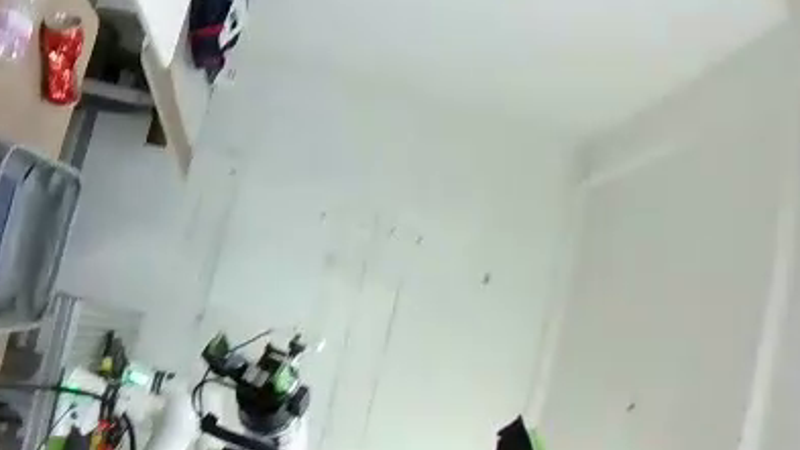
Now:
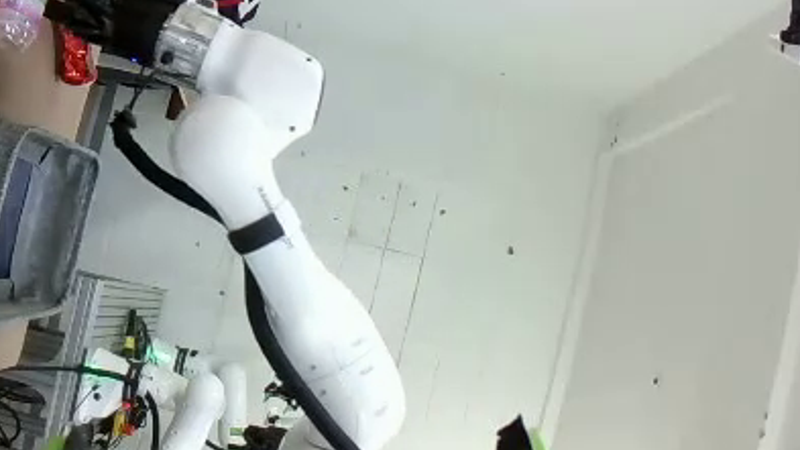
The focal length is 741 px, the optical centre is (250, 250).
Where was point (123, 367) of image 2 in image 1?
[100, 387]
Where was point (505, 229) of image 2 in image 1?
[479, 259]
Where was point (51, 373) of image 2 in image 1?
[29, 392]
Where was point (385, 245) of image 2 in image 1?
[362, 273]
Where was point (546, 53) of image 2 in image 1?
[524, 85]
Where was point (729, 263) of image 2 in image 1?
[703, 291]
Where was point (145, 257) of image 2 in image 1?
[123, 282]
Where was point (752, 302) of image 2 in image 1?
[725, 329]
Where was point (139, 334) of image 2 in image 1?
[116, 356]
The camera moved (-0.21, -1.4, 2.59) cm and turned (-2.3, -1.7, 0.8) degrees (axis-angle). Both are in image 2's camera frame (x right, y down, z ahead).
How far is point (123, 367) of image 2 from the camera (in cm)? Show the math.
Same point in image 1: (100, 387)
Lens distortion: small
With the camera's turn undone = (100, 387) rotated by (2.3, 1.7, -0.8) degrees = (125, 358)
Shift in y = 358 - 367 = -9 px, too small to triangulate
Estimated depth: about 205.8 cm
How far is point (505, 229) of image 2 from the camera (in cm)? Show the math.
Same point in image 1: (479, 259)
Lens distortion: too large to triangulate
Estimated depth: about 371.2 cm
